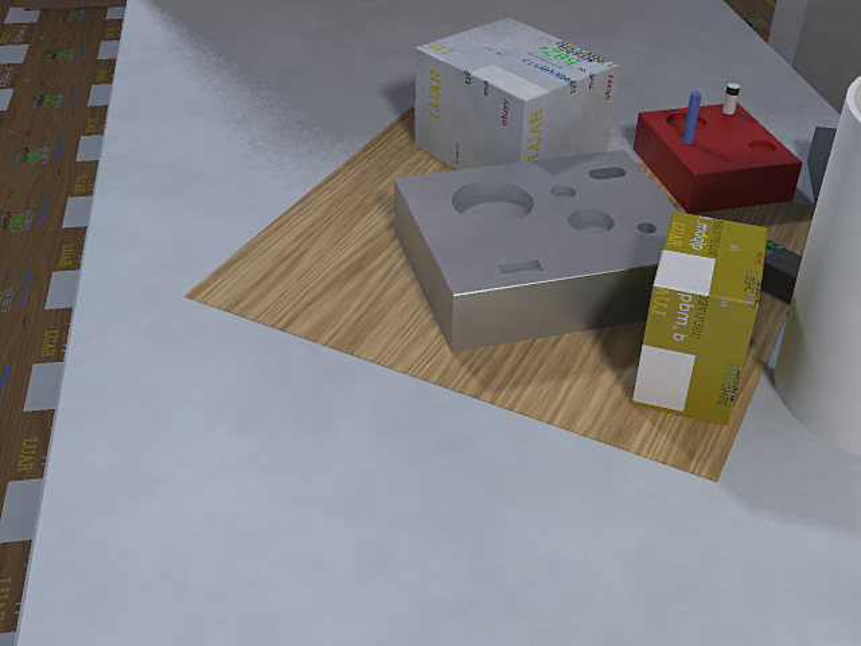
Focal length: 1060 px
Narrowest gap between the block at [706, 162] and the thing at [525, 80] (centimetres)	2.6
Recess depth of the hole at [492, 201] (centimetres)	0.9
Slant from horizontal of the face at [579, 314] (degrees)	90
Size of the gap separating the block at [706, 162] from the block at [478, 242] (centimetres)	3.6
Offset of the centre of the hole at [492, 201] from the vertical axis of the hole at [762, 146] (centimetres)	19.3
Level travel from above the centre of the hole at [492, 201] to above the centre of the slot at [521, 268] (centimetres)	6.6
